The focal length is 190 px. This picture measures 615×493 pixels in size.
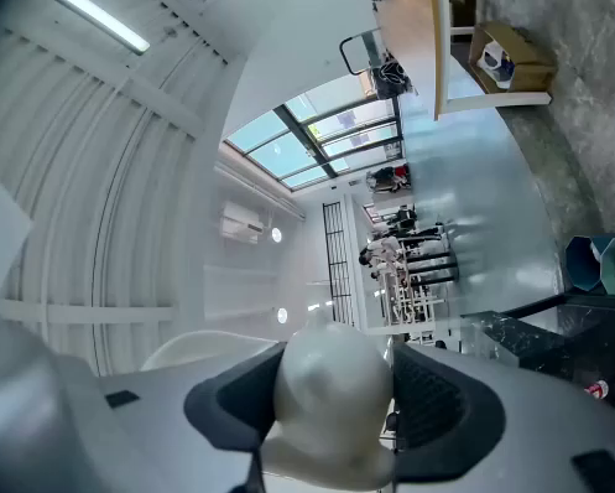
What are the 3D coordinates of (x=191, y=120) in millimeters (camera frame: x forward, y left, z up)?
(1836, 1387, 1438)

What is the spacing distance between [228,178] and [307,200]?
123.45 inches

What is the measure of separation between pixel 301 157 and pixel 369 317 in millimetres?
5996

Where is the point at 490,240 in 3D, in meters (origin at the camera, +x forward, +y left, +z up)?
(1.145, -1.546, 0.065)

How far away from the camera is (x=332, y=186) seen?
6.640m

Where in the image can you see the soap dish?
(327,430)

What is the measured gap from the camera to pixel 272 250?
7.475 m

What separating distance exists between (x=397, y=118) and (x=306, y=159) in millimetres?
2955

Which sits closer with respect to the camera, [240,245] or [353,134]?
[353,134]

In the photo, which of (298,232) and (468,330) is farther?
(298,232)

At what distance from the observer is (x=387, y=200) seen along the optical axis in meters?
6.546

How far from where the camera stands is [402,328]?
559.7 cm

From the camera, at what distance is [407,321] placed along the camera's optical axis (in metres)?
5.783

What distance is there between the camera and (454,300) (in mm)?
2538

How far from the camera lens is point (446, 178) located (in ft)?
6.798

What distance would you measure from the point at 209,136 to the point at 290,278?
20.791ft

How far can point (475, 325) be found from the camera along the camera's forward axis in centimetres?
44.0

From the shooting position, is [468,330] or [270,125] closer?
[468,330]
